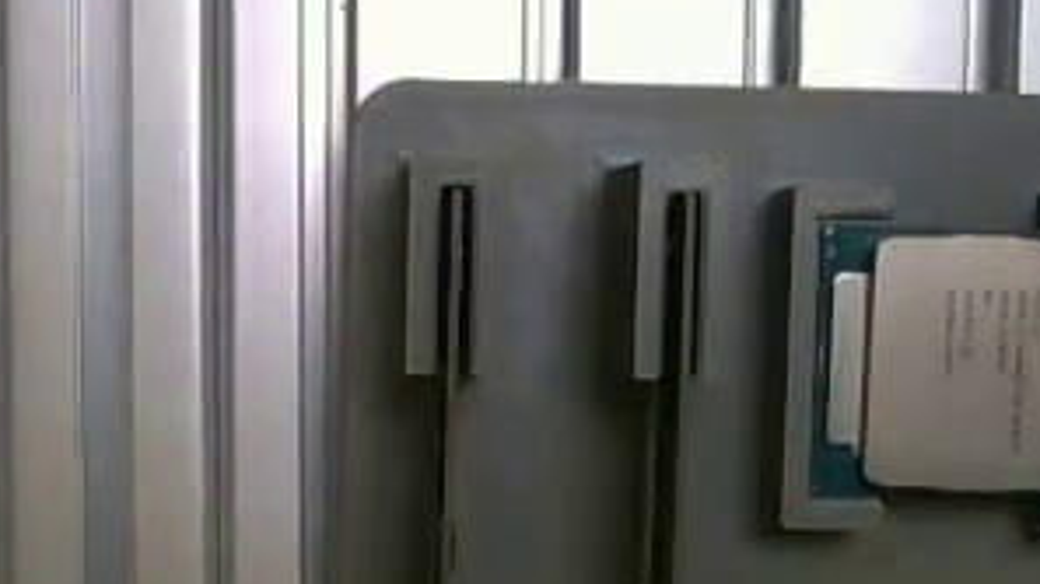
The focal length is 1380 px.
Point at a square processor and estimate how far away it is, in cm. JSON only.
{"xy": [985, 319], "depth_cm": 22.6}
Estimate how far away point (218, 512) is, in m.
0.251
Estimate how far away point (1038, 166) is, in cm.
23.9
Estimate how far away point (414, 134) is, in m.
0.240
